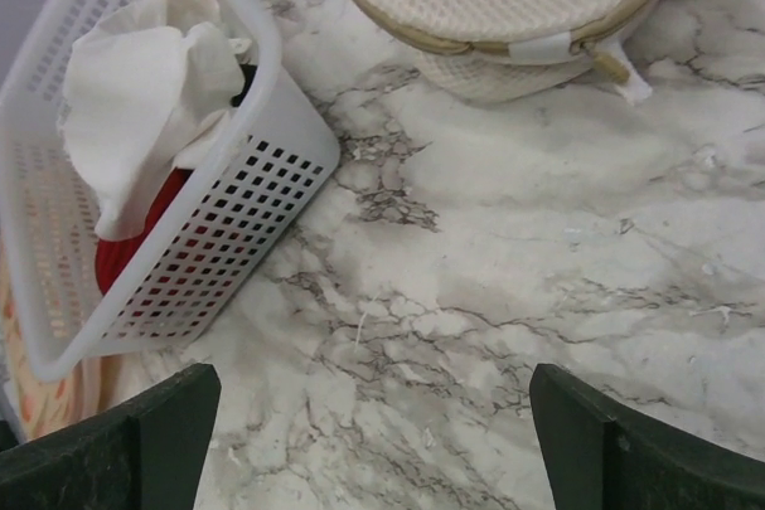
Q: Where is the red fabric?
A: in the white plastic basket
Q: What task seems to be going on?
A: The gripper seems to be handling laundry, perhaps moving items between a basket and a mesh bag.
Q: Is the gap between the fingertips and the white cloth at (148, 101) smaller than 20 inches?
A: Yes
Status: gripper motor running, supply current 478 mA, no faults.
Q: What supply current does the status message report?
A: 478 mA
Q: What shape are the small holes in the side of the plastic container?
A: square
